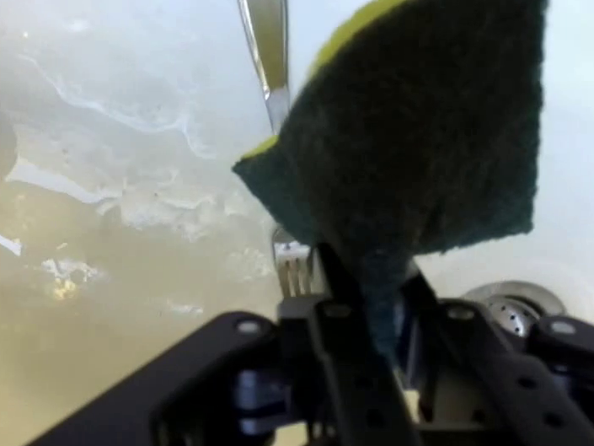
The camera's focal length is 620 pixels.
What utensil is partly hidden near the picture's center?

Fork

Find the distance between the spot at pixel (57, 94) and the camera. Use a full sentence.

Seen from the camera, the spot at pixel (57, 94) lies at a depth of 31.0 centimeters.

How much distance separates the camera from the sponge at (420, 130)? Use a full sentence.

The sponge at (420, 130) is at a depth of 12.7 centimeters.

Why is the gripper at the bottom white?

It's black, not white.

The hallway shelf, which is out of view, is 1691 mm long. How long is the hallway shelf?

The hallway shelf is 1691 mm long.

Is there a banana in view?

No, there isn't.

